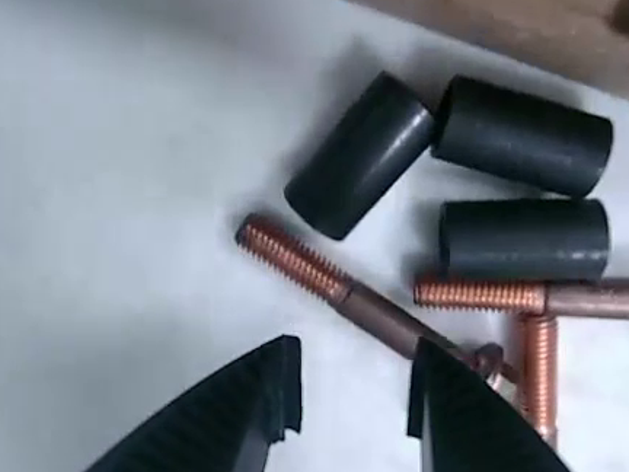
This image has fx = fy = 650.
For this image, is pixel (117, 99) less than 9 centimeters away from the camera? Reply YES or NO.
NO
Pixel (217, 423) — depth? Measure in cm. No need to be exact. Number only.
11
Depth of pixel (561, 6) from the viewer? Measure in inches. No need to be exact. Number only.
5
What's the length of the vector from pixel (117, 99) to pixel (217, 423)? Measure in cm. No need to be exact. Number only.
8
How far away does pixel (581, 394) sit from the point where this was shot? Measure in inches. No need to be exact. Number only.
6
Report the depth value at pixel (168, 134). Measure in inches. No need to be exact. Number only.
6
